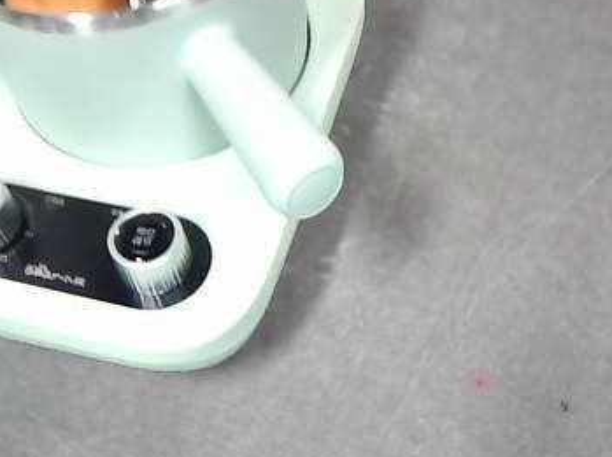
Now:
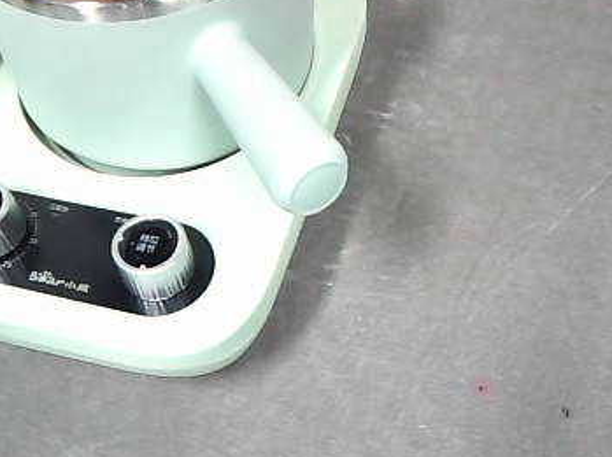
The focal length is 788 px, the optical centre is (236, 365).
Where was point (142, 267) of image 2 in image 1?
[139, 260]
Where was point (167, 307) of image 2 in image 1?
[164, 300]
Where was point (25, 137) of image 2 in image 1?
[20, 129]
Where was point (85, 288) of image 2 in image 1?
[81, 281]
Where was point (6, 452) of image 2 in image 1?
[2, 447]
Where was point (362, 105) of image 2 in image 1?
[360, 96]
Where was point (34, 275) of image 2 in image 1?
[29, 269]
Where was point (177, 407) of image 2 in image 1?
[175, 401]
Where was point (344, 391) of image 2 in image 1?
[342, 385]
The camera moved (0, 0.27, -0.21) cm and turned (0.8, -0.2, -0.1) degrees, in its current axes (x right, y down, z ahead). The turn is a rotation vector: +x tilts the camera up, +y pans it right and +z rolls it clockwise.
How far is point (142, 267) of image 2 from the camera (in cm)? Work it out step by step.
Same point in image 1: (139, 260)
Lens distortion: small
With the camera's turn undone = (139, 260) rotated by (-0.8, 0.2, 0.1) degrees = (142, 271)
Shift in y = 271 - 267 = 4 px, too small to triangulate
Estimated depth ≈ 33.2 cm
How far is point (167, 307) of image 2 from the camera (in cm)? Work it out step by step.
Same point in image 1: (164, 300)
Lens distortion: small
With the camera's turn undone = (164, 300) rotated by (-0.8, 0.2, 0.1) degrees = (167, 311)
Shift in y = 311 - 307 = 4 px, too small to triangulate
Estimated depth ≈ 34.0 cm
